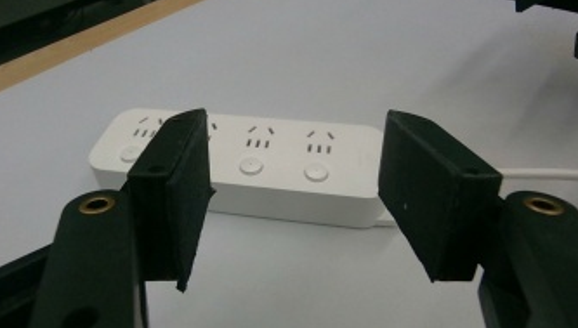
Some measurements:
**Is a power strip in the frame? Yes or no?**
yes

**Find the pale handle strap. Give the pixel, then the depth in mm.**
pale handle strap not found

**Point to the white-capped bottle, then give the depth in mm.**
no white-capped bottle in this image

